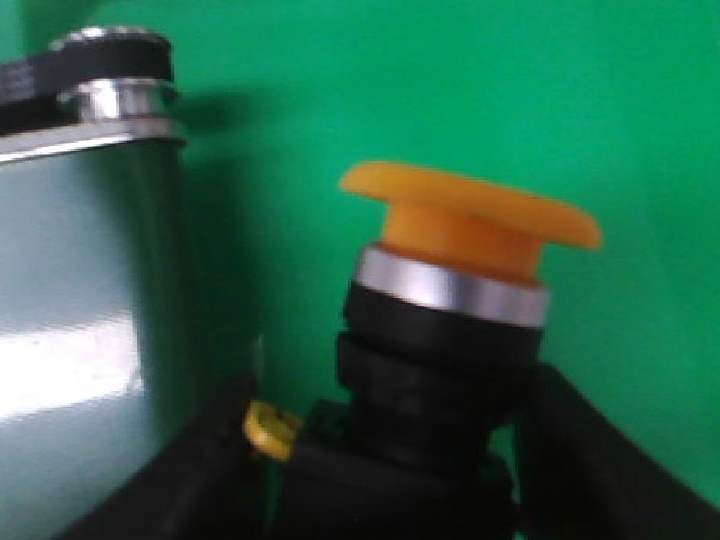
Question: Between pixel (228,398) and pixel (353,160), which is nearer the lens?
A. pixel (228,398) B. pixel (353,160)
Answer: A. pixel (228,398)

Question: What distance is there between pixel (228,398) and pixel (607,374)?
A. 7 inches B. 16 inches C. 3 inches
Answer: A. 7 inches

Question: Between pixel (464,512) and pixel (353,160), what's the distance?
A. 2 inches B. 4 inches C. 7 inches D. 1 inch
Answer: C. 7 inches

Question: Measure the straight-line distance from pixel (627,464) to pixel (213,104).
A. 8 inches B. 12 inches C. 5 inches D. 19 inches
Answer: A. 8 inches

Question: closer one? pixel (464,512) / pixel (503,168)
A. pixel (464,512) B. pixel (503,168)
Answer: A. pixel (464,512)

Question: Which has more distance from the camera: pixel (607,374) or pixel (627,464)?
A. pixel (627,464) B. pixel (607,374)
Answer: B. pixel (607,374)

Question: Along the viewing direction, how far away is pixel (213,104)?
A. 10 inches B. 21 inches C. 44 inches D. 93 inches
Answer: A. 10 inches

